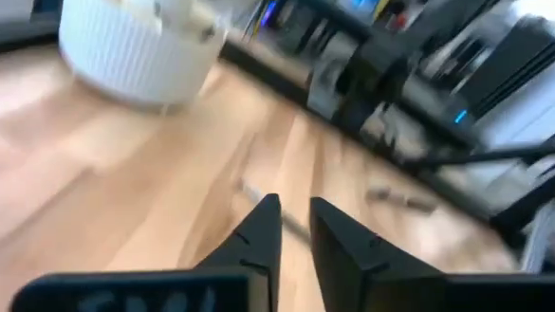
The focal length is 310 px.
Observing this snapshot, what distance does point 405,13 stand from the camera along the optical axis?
0.733 m

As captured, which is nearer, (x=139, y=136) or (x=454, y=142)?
(x=139, y=136)

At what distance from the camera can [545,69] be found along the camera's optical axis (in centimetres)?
324.4

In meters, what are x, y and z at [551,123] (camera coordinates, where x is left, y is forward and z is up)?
(-2.765, 3.121, 0.326)

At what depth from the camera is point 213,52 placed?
30.6 centimetres

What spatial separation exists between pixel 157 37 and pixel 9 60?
136 millimetres

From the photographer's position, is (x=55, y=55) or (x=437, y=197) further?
(x=437, y=197)

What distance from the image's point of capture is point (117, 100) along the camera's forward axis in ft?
0.975

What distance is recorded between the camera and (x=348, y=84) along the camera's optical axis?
52.5 cm

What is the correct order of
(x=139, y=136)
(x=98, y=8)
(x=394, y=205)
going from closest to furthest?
(x=98, y=8), (x=139, y=136), (x=394, y=205)

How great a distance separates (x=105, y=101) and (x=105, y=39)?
0.204 feet

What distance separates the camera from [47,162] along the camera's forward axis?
212 millimetres

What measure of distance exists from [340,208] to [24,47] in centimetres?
36.3

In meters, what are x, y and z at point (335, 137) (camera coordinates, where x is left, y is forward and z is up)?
(-0.097, 0.520, 0.032)

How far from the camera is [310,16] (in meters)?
0.779

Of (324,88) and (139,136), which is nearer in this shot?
(139,136)

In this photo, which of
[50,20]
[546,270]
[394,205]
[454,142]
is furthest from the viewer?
[454,142]

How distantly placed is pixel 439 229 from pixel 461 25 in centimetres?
31.6

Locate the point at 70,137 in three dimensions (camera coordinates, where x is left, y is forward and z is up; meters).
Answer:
(0.163, 0.237, 0.015)

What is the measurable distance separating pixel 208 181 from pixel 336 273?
0.222 metres

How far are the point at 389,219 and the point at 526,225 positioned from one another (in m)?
0.335

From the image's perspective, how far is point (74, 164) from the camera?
22.2 cm

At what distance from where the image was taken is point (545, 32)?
3.185m
